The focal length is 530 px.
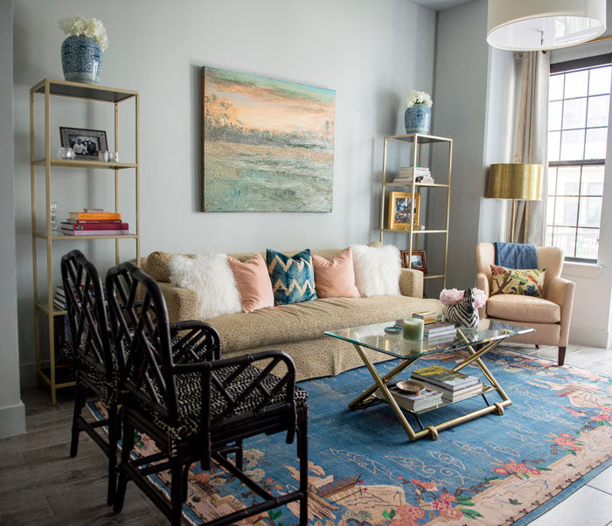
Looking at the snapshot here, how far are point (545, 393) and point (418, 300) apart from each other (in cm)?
122

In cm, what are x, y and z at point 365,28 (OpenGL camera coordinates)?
(56, 221, -501)

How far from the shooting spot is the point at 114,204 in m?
3.70

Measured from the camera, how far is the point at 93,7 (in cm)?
348

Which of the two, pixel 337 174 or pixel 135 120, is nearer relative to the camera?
pixel 135 120

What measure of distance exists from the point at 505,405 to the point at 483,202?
2.65 m

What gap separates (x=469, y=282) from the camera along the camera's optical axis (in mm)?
5547

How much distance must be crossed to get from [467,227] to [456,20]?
213cm

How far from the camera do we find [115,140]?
3527mm

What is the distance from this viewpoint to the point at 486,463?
254 centimetres

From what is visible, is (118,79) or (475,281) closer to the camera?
(118,79)

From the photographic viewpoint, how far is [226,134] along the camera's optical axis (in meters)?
4.15

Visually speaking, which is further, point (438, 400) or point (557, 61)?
point (557, 61)

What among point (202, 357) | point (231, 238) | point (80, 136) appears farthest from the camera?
point (231, 238)

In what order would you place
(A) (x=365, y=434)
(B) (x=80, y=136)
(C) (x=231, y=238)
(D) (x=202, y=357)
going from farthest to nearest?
1. (C) (x=231, y=238)
2. (B) (x=80, y=136)
3. (A) (x=365, y=434)
4. (D) (x=202, y=357)

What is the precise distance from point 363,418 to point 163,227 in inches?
79.7

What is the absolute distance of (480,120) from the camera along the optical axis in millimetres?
5316

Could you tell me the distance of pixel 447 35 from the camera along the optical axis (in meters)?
5.57

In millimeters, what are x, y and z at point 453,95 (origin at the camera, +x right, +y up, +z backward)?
(1536, 1746, -5547)

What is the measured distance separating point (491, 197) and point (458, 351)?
5.24 ft

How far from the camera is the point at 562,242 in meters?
5.41

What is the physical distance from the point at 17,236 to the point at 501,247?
3.99m

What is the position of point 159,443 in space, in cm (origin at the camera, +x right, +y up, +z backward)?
(-47, -58, -170)
